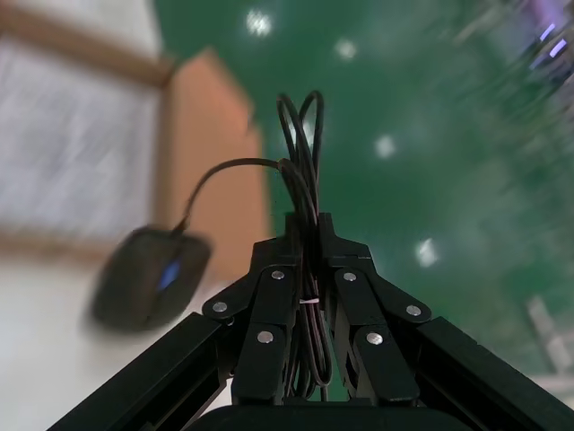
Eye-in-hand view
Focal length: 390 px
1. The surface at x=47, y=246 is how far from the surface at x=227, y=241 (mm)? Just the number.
164
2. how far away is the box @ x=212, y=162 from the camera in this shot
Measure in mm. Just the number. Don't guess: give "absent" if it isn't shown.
439
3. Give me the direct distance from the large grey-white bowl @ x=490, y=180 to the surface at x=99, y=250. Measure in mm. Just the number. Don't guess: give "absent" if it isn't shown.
absent
